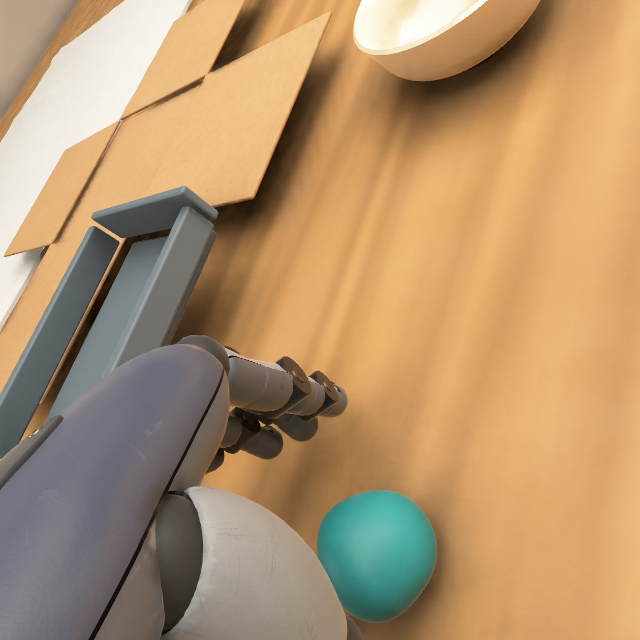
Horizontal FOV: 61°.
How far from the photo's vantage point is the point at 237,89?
420 mm

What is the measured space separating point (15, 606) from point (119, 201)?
46.2 centimetres

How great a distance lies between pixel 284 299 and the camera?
309 mm

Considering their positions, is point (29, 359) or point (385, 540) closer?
point (385, 540)

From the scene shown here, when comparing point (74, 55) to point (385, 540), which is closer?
point (385, 540)

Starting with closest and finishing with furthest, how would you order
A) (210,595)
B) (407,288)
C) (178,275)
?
1. (210,595)
2. (407,288)
3. (178,275)

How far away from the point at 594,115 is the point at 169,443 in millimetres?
226

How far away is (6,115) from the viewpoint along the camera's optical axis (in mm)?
1374

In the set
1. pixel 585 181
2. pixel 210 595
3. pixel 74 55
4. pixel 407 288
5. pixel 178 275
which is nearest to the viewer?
pixel 210 595

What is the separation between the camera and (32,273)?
621 mm

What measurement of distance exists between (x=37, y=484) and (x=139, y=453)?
17mm

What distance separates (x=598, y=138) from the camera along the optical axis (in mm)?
226

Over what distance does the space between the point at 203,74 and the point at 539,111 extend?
335 mm

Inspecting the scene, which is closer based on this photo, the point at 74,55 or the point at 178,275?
the point at 178,275

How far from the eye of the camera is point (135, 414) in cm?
10.3

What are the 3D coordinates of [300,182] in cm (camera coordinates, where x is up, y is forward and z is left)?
(9.0, 35.6, 1.3)

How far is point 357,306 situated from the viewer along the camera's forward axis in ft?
0.884

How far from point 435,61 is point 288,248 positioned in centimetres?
12.9

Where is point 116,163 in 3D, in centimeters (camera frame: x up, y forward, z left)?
(15.6, 54.1, 20.3)

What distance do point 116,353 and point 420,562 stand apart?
175 mm

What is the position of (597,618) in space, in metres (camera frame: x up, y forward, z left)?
(-0.084, 0.152, -0.078)

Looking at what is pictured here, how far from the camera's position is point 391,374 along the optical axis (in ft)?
0.778

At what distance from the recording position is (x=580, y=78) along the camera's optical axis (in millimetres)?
247
